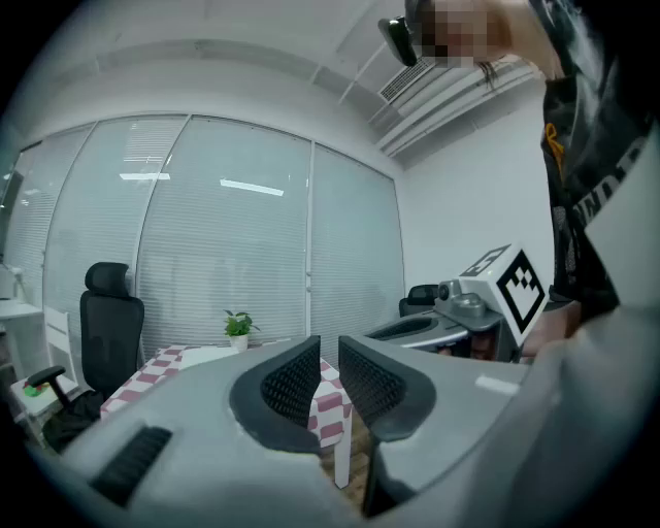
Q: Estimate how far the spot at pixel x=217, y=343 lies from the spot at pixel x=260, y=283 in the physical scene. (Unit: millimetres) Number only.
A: 456
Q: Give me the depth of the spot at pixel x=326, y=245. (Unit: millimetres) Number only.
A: 1164
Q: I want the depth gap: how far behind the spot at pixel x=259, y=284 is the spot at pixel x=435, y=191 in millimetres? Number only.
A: 558
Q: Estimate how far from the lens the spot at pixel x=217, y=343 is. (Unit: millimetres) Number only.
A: 730
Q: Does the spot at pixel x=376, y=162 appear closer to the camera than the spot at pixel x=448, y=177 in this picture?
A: No
